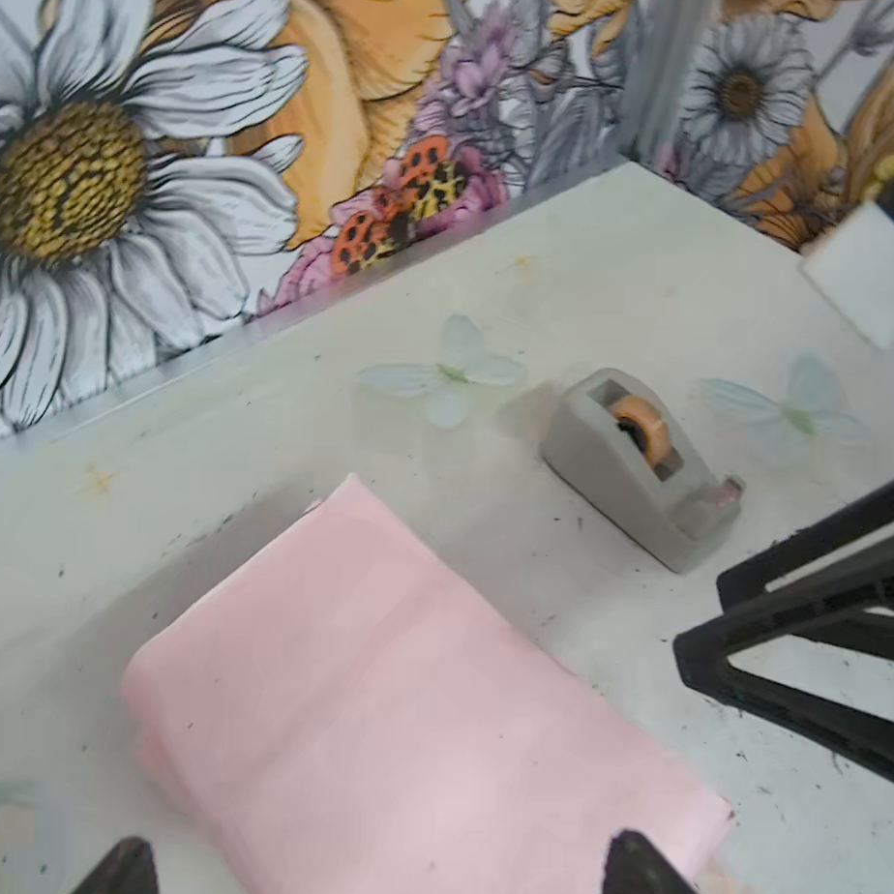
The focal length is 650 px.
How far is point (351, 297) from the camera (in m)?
0.53
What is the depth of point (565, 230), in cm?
58.6
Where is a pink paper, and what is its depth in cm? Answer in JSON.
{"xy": [384, 711], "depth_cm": 25.5}
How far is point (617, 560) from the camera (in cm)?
39.0
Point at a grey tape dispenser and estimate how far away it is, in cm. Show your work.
Location: (636, 469)
Edge pixels: (561, 396), (726, 536)
Apparent span = √((726 - 561)² + (536 - 396)²) = 216 px
Real span ≈ 12.1 cm
Distance = focal length × real span / apparent span = 650 × 12.1 / 216 = 36.4 cm
